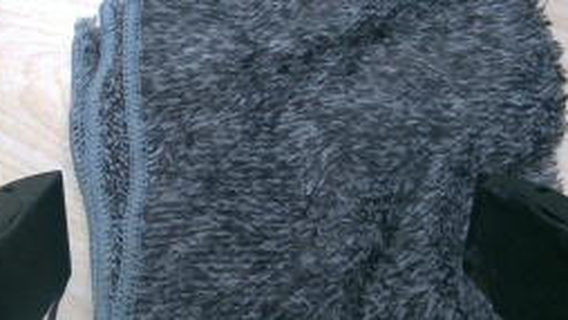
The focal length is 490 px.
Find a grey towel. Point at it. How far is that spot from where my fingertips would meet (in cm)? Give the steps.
Where the fingertips would meet: at (263, 189), depth: about 11.2 cm
Grey towel: at (311, 151), depth: about 15.2 cm
Forward = object depth - fingertip depth = 15.2 - 11.2 = 4.0 cm
Right of the fingertips: about 1.8 cm
Down from the fingertips: about -1.0 cm
Straight-line distance = sqrt(forward^2 + right^2 + down^2) = sqrt(4.0^2 + 1.8^2 + (-1.0)^2) = 4.5 cm
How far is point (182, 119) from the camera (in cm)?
15.3
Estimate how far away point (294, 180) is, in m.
0.151
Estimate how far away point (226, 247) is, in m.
0.143
